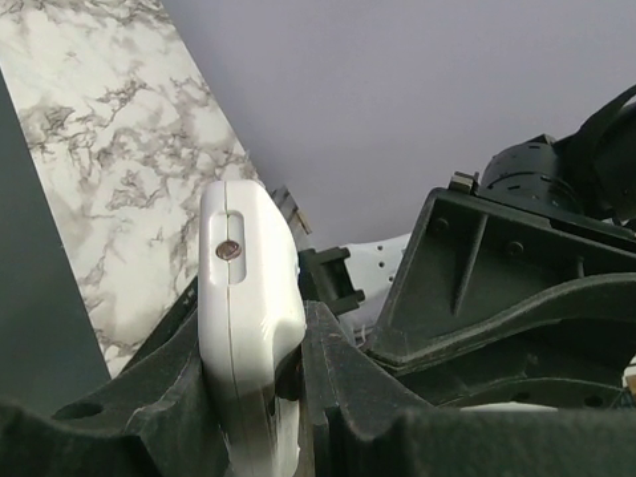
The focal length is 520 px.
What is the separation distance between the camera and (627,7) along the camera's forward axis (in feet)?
2.105

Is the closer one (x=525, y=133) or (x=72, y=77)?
(x=72, y=77)

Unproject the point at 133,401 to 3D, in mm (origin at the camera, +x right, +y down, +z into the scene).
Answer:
(-28, 25, 78)

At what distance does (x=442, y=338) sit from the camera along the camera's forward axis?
174 mm

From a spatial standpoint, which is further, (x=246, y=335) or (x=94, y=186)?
(x=94, y=186)

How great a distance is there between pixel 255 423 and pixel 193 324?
2.7 centimetres

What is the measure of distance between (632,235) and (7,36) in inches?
19.26

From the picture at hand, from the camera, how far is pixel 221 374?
96 millimetres

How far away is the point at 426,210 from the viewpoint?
0.691 feet

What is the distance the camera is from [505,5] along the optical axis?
665mm

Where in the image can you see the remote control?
(247, 322)

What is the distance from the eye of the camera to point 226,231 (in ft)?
0.348

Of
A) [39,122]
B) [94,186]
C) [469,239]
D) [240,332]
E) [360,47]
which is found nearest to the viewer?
[240,332]

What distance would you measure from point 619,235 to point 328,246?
2.182 feet

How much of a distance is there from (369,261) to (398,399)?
45.7cm

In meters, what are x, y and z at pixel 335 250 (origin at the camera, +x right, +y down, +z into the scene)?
(0.017, 0.012, 0.526)

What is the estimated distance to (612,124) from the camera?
0.266m

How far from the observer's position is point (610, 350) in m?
0.221
